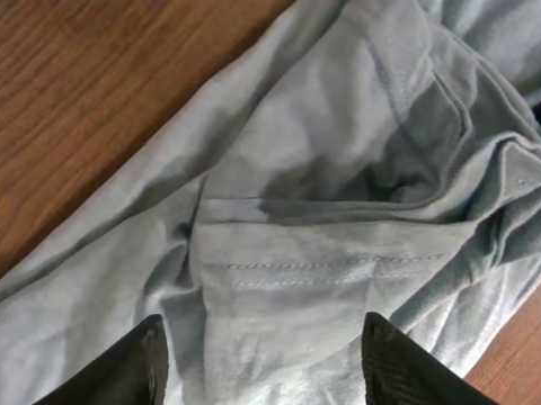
**Question:** Looking at this photo, what's the depth of the surface at [337, 70]? A rough figure will do.
**Answer:** 0.14 metres

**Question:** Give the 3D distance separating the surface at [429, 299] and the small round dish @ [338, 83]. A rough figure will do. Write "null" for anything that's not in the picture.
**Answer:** null

**Question:** What depth would a depth sensor at the camera report for the pale blue-grey T-shirt @ [334, 169]? A rough figure will do. Write "null" for anything that's not in the picture.
**Answer:** 0.15 metres

